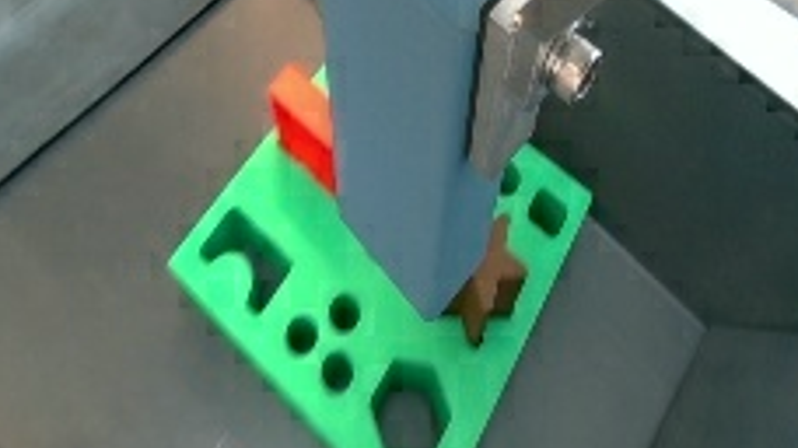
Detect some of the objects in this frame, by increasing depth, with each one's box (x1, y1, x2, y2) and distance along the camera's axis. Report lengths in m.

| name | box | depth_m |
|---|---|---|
| brown star block | [444, 217, 525, 346] | 0.338 |
| red block | [270, 63, 336, 192] | 0.386 |

